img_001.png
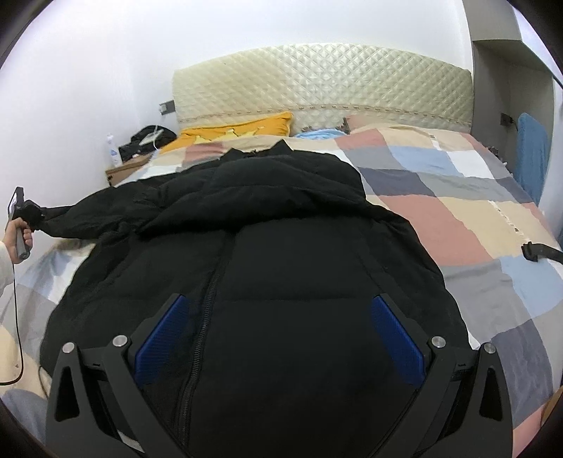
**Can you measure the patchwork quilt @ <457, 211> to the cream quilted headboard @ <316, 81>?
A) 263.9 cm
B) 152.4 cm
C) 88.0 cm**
C) 88.0 cm

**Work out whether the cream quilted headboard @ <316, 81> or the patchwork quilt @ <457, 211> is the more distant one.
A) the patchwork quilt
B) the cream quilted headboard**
B) the cream quilted headboard

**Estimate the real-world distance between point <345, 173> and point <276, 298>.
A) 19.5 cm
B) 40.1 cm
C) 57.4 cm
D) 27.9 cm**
D) 27.9 cm

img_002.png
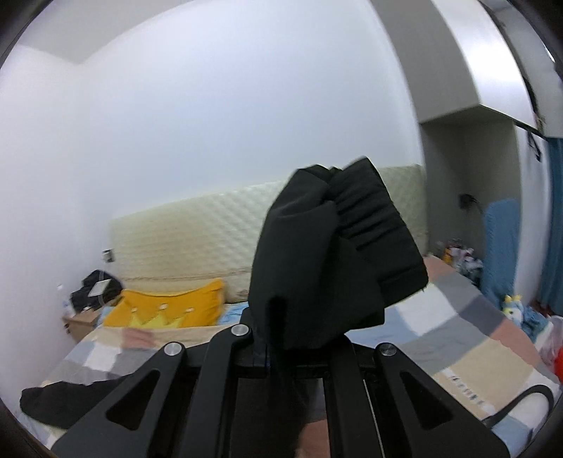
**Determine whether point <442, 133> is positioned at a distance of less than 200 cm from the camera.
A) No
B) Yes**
B) Yes

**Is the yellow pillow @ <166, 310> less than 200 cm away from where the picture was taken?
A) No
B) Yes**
B) Yes

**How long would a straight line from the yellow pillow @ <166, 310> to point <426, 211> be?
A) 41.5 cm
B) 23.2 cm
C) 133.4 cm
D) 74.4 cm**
C) 133.4 cm

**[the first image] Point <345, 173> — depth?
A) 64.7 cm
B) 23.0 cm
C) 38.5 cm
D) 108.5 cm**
C) 38.5 cm

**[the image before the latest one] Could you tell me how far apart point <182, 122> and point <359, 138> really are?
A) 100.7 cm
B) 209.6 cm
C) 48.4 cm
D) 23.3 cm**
A) 100.7 cm

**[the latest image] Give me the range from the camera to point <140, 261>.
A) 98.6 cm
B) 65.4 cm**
A) 98.6 cm

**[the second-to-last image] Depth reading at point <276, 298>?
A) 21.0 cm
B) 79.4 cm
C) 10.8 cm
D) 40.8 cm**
A) 21.0 cm

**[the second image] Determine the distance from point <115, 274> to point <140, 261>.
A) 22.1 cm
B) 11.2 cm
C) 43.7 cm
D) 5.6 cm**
C) 43.7 cm

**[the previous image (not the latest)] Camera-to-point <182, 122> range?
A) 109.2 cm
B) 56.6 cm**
A) 109.2 cm

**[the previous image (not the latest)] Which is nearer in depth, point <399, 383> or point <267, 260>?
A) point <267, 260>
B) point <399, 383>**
B) point <399, 383>

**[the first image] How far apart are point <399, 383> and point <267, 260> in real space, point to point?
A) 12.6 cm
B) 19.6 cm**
B) 19.6 cm

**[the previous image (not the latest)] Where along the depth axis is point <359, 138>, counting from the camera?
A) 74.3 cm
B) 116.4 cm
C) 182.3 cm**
A) 74.3 cm

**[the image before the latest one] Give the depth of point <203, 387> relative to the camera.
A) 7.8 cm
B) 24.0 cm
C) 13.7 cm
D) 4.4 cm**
C) 13.7 cm

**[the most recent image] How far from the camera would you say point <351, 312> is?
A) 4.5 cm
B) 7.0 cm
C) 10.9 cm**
B) 7.0 cm

